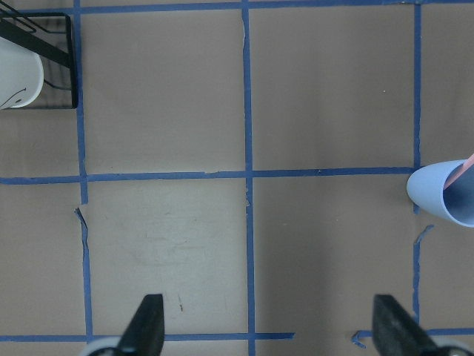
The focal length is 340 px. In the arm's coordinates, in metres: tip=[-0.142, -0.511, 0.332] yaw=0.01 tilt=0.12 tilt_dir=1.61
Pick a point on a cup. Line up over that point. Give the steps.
Cup: at (452, 203)
Where the gripper would land: (250, 219)
Offset right in the image ≈ 0.275 m
Offset up in the image ≈ 0.020 m
Image right, in the arm's axes = (cos(yaw), sin(yaw)) = (cos(0.01), sin(0.01)) = (1.000, 0.010)
Image up, in the arm's axes = (-sin(yaw), cos(yaw)) = (-0.010, 1.000)
Move = offset right · image right + offset up · image up = 0.275 · (1.000, 0.010) + 0.020 · (-0.010, 1.000) = (0.275, 0.023) m
New position = tip + move = (-0.142, -0.511) + (0.275, 0.023) = (0.133, -0.488) m
Length of the move = √(0.275² + 0.023²) = 0.276 m
Lined up already (within 0.02 m)? 0.276 ≥ 0.02, so no
